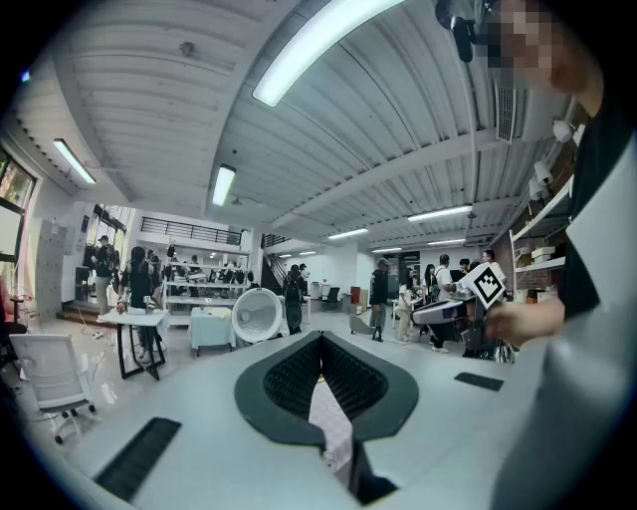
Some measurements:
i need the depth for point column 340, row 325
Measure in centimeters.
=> 391.0 cm
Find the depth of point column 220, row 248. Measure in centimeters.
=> 334.4 cm
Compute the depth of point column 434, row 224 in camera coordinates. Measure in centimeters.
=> 360.1 cm
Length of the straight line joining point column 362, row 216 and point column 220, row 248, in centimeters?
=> 362.9 cm
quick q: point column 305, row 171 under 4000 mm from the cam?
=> Yes
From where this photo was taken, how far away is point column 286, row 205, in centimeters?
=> 329.8 cm
